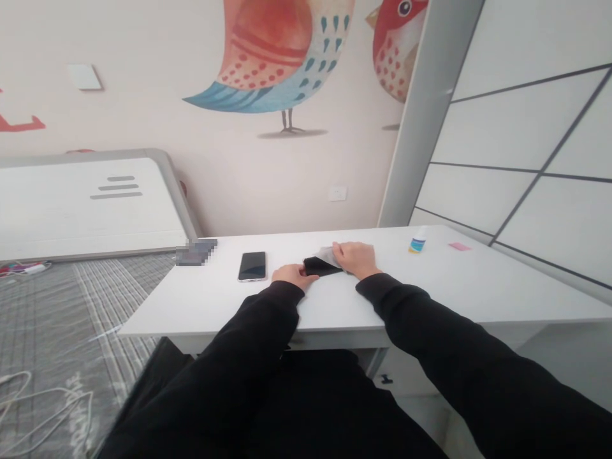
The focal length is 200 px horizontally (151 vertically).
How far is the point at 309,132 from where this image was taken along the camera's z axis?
2.917ft

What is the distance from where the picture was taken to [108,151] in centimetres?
74.0

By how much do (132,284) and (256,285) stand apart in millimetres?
603

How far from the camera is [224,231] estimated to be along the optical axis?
1051 millimetres

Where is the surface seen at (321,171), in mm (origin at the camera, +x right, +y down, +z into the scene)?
(68, -367, 1002)

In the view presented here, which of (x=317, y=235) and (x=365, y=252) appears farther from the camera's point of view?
(x=317, y=235)

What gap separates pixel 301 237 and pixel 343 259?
204mm

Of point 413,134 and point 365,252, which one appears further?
point 413,134

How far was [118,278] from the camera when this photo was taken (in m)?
0.719

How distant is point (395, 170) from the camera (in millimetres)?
1015

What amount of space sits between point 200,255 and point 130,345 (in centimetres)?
34.4

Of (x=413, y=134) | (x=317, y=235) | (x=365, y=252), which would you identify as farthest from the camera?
(x=413, y=134)

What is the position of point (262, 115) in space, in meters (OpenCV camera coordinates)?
(-0.177, -0.605, 0.807)

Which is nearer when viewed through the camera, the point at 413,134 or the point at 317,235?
the point at 317,235

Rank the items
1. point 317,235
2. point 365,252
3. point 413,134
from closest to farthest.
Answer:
1. point 365,252
2. point 317,235
3. point 413,134

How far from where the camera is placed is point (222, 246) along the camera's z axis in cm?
64.7

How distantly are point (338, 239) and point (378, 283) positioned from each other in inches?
9.13

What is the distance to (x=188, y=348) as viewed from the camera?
38.9 centimetres

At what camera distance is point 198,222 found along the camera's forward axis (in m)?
0.974

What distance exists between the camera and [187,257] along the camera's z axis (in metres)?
0.588

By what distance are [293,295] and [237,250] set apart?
31.0 cm

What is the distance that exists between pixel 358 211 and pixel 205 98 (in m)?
0.955

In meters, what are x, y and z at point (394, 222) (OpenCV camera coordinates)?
(0.452, -0.043, 1.135)
